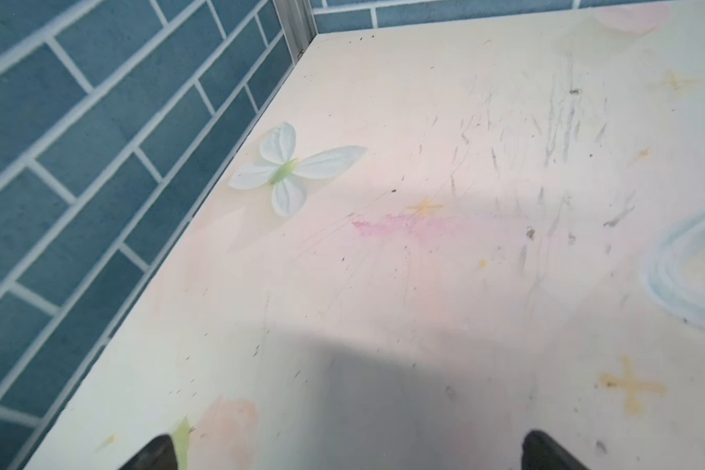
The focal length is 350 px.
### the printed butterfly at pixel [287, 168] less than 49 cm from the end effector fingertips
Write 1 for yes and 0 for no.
1

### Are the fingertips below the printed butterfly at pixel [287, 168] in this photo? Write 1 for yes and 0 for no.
1

